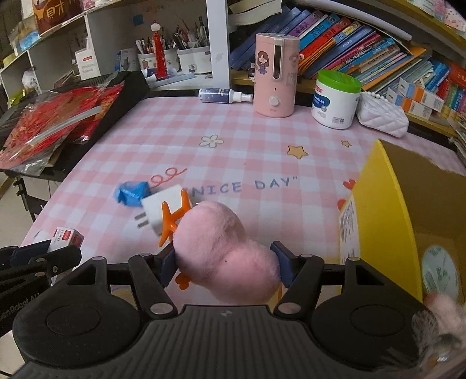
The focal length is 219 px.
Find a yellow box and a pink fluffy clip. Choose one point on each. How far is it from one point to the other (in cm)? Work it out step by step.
Yellow box: pixel (378, 204), depth ~ 14.1 cm
Pink fluffy clip: pixel (224, 250), depth ~ 11.4 cm
Gap across the image ~ 12.5 cm
Depth gap = 14.1 - 11.4 = 2.7 cm
Distance = sqrt(gap across the image**2 + depth gap**2) = sqrt(12.5**2 + 2.7**2) = 12.8 cm
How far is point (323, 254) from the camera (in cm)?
21.5
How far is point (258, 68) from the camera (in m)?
0.355
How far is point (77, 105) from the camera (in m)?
0.397
